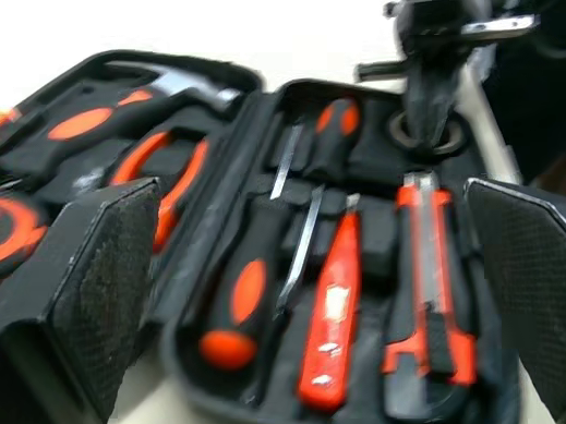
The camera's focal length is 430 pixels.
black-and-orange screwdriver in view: Y
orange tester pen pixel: 333,314
